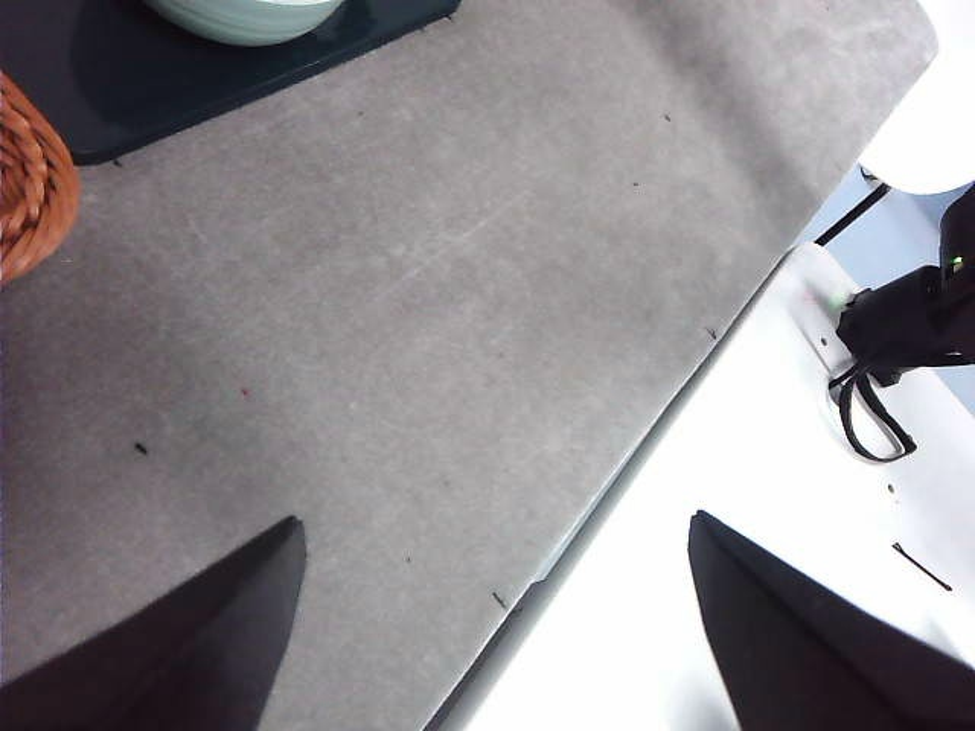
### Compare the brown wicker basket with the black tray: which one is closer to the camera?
brown wicker basket

